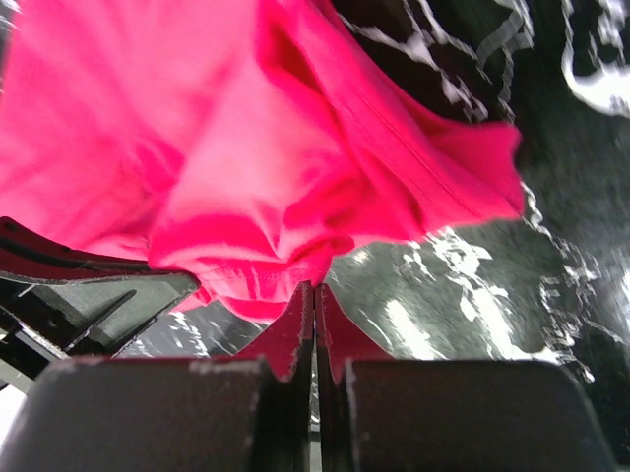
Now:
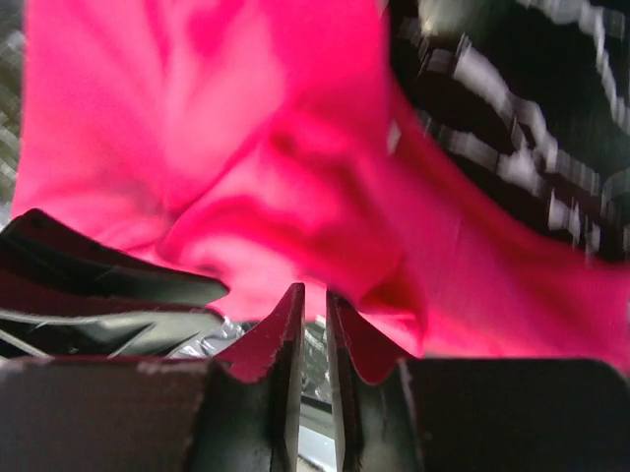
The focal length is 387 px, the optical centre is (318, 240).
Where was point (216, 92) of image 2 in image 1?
[183, 20]
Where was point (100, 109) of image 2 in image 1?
[79, 67]
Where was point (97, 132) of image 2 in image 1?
[73, 95]
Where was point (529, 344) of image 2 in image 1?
[434, 186]
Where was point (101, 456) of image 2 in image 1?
on the gripper
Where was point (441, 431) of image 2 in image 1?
on the gripper
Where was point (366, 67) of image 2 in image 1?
out of view
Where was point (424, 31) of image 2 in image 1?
out of view
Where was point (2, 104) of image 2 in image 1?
out of view
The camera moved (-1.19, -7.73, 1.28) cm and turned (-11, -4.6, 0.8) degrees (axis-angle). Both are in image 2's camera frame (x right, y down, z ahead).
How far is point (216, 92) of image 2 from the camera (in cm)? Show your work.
Match in image 1: (183, 20)
Lens distortion: small
With the camera's turn undone = (183, 20) rotated by (11, 4.6, -0.8) degrees = (197, -82)
Shift in y = -82 - 92 = -174 px
Pixels from centre = -82 - 240 = -322 px
Depth = (focal length * move down - pixels from centre * move ahead) / shift = (387 * (-7.73) - (-322) * 1.28) / (-174) = (-2991.51 - (-412.16)) / (-174) = -2579.35 / (-174) = 14.8 cm
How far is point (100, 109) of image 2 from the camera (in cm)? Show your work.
Match in image 1: (79, 67)
Lens distortion: small
With the camera's turn undone = (79, 67) rotated by (11, 4.6, -0.8) degrees = (94, -17)
Shift in y = -17 - 109 = -126 px
Pixels from centre = -17 - 240 = -257 px
Depth = (focal length * move down - pixels from centre * move ahead) / shift = (387 * (-7.73) - (-257) * 1.28) / (-126) = (-2991.51 - (-328.96)) / (-126) = -2662.55 / (-126) = 21.1 cm
